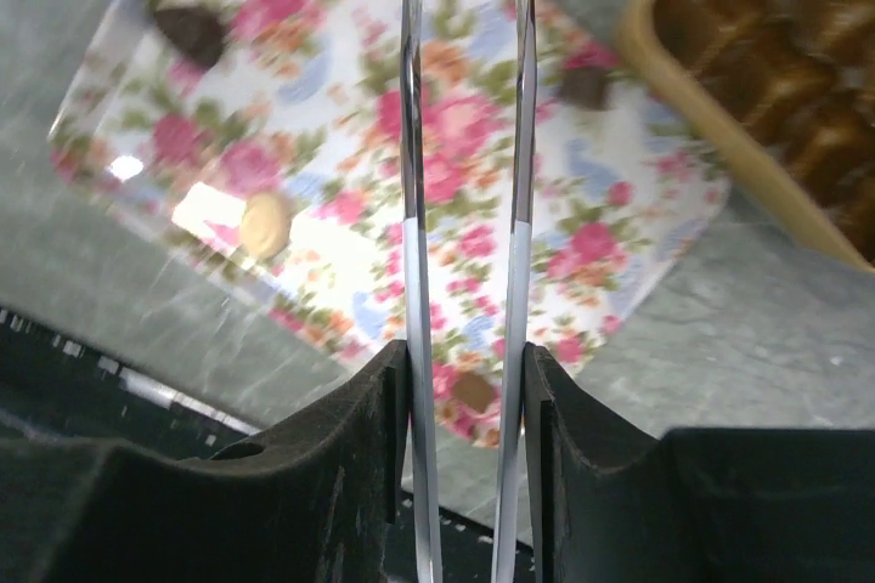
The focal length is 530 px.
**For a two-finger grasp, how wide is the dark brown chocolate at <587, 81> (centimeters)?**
About 2.3 cm.

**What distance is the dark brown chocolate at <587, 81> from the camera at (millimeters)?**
About 259 mm.

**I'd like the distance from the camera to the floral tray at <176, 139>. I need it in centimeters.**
About 27.5 cm.

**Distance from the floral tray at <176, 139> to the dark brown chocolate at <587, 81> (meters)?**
About 0.214 m.

